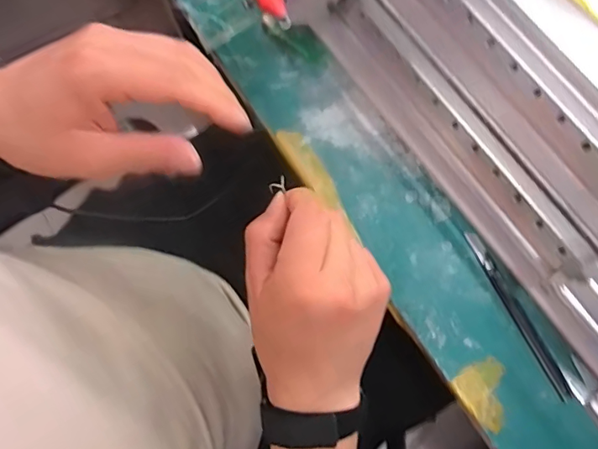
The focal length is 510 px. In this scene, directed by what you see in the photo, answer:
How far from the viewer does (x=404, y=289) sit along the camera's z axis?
445 mm

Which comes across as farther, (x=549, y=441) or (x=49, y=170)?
(x=549, y=441)

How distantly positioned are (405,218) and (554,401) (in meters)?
0.196

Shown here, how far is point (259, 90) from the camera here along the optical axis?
493 mm

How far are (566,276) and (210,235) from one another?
0.389 m

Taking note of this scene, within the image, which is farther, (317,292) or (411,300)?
(411,300)

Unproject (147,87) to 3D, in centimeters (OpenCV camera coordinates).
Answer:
(-8.4, -7.6, 28.2)

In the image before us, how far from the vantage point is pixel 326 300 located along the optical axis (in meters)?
0.272

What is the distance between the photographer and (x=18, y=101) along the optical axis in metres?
0.301

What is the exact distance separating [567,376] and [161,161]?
1.224ft

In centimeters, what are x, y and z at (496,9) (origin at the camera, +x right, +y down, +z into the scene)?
(14.8, -16.0, 37.8)

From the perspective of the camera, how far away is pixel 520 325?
43.9 cm

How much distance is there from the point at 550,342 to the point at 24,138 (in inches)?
17.09

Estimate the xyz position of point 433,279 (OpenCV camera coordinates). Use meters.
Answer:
(0.119, 0.048, 0.445)

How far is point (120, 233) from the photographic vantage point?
1.978ft

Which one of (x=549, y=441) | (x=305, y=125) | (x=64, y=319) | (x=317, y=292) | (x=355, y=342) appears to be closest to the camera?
(x=317, y=292)

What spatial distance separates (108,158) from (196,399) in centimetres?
22.0

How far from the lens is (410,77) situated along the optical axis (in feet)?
1.379

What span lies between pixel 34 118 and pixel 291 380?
220 mm

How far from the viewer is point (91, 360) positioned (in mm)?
325

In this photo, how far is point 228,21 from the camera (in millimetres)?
522

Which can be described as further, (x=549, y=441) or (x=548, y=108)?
(x=549, y=441)

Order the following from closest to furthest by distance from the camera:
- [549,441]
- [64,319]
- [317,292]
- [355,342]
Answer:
1. [317,292]
2. [355,342]
3. [64,319]
4. [549,441]
